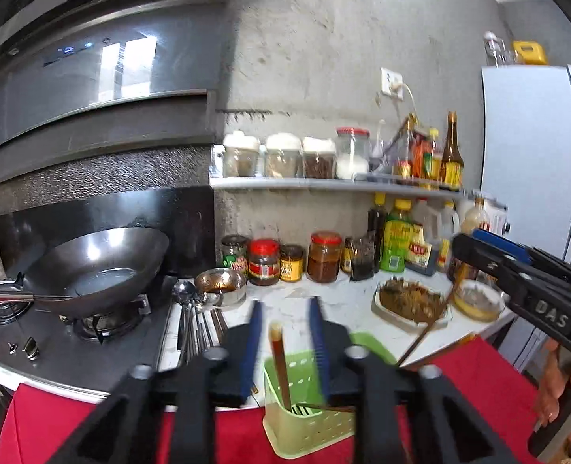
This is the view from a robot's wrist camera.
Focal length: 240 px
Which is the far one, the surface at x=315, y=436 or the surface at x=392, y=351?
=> The surface at x=392, y=351.
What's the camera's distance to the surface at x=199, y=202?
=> 60.9 centimetres.
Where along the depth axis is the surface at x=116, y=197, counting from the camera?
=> 54.2 centimetres.
